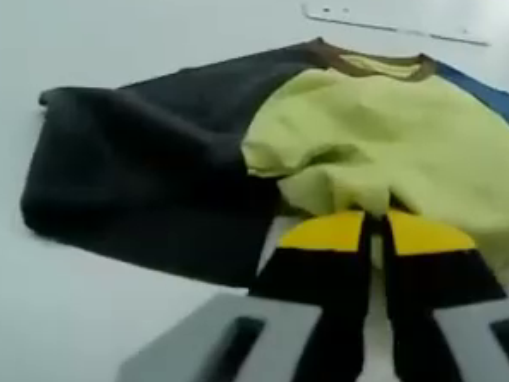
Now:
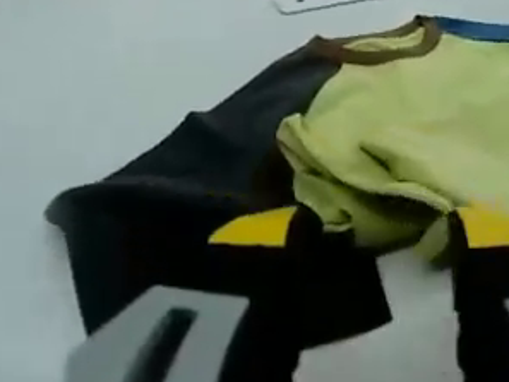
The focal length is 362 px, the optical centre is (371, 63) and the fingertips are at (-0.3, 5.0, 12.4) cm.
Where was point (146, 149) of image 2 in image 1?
[142, 81]
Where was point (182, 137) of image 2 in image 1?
[173, 82]
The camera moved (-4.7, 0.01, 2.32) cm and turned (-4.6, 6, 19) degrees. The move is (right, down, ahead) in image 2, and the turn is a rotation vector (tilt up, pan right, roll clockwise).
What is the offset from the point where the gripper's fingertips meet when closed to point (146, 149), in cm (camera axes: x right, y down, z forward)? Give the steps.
Match in image 1: (142, 81)
Lens distortion: too large to triangulate
Depth: about 21.1 cm
Right of the camera: about -15.7 cm
Down from the camera: about 6.0 cm
Offset = (right, down, depth) - fingertips = (-15.7, 6.0, 21.1) - (-0.3, 5.0, 12.4) = (-15.4, 1.0, 8.7) cm
Between the fingers? no
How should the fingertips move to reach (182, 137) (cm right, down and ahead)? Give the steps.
Match in image 1: (173, 82)
Lens distortion: too large to triangulate
Depth: about 21.7 cm
Right of the camera: about -12.8 cm
Down from the camera: about 5.0 cm
Offset = (right, down, depth) - fingertips = (-12.8, 5.0, 21.7) - (-0.3, 5.0, 12.4) = (-12.5, 0.0, 9.3) cm
Between the fingers? no
